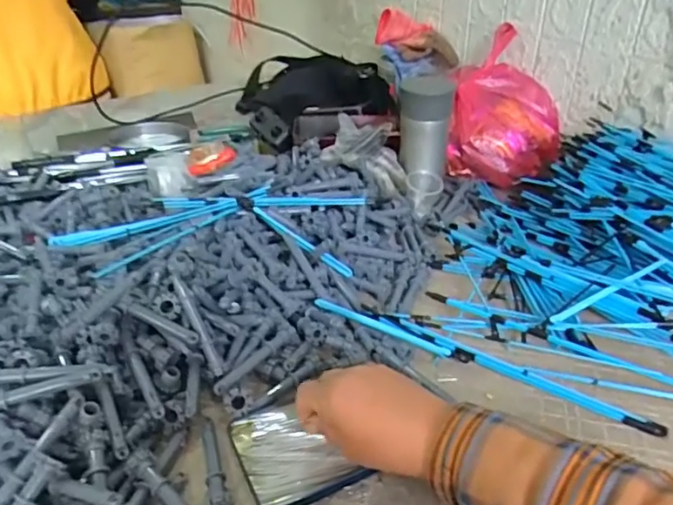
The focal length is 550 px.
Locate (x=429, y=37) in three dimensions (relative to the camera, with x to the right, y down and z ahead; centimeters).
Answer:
(16.4, -37.8, 97.7)

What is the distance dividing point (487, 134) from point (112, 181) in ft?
1.791

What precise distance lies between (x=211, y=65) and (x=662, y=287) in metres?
2.026

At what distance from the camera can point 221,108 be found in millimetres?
1165

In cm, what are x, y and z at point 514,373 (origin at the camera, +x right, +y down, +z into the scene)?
(16.4, 11.1, 50.4)

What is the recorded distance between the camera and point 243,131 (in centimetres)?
98.5

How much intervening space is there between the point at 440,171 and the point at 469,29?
31.8cm

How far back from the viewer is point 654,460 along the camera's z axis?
43.2 centimetres

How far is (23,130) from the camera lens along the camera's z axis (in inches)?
42.94

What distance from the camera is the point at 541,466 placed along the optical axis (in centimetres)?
30.9

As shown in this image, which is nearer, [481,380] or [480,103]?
[481,380]

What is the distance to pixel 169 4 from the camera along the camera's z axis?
2.097 m

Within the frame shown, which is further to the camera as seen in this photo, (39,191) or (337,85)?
(337,85)

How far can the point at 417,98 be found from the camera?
0.735m

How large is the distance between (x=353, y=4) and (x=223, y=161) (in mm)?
649

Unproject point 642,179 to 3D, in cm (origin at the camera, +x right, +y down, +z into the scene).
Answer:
(36.0, -8.6, 64.5)

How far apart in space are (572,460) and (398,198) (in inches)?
18.86

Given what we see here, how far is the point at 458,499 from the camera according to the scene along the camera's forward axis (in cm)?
33.1

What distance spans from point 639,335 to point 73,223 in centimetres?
66.0

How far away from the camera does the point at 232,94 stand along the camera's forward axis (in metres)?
1.175

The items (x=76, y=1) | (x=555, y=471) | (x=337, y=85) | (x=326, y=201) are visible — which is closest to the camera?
(x=555, y=471)

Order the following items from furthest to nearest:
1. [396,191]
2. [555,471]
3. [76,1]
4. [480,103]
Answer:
1. [76,1]
2. [480,103]
3. [396,191]
4. [555,471]
